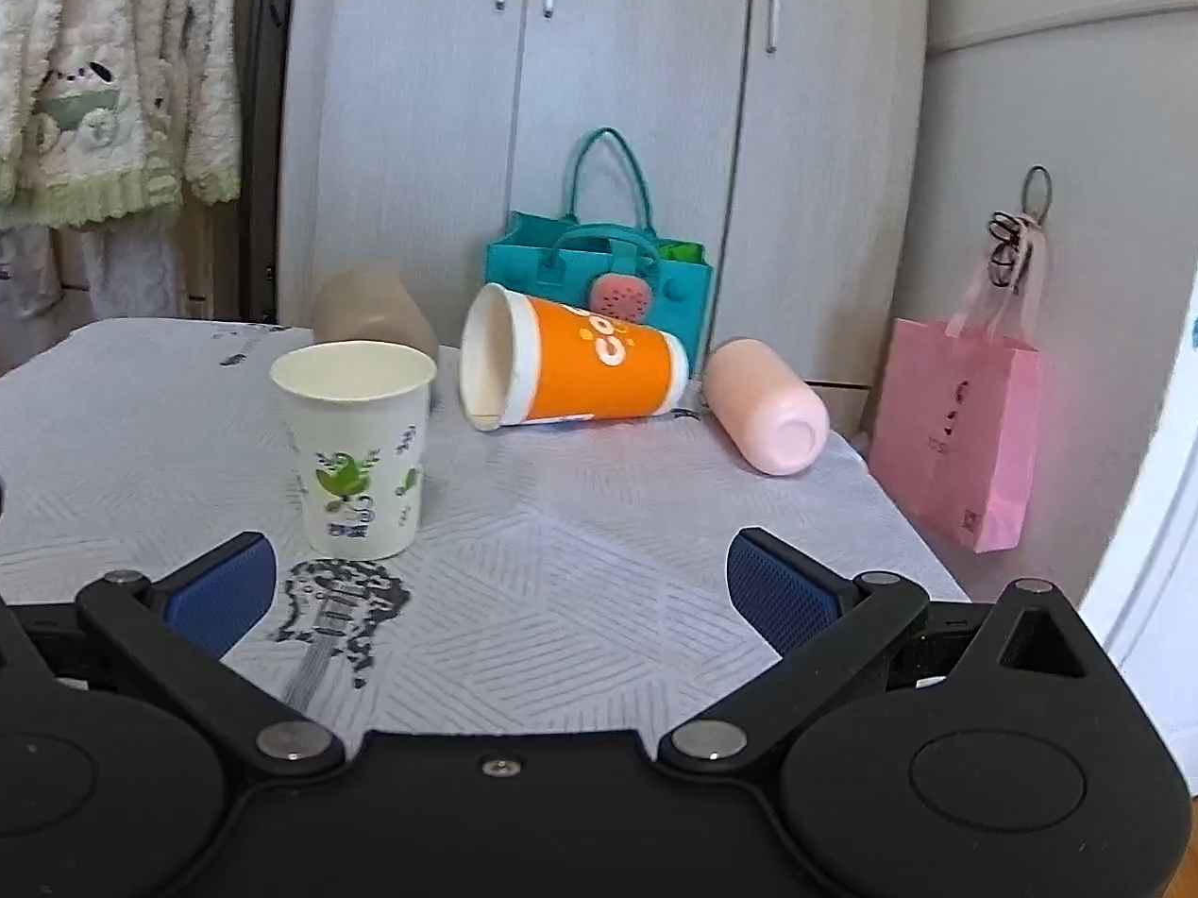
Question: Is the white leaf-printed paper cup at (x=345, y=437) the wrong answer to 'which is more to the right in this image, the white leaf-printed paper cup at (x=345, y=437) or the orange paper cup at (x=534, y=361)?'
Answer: yes

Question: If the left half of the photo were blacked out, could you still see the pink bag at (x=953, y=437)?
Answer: yes

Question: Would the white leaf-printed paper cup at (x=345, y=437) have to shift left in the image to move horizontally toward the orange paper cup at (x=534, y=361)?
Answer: no

